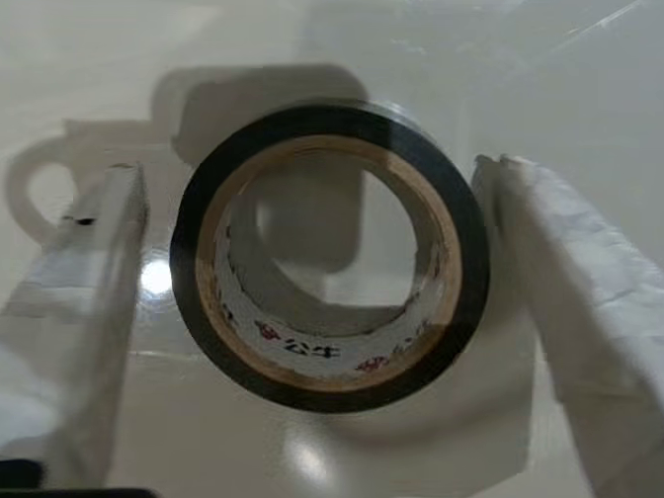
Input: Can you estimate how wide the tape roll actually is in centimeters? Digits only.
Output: 7.1
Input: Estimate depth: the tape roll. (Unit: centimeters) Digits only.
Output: 15.5
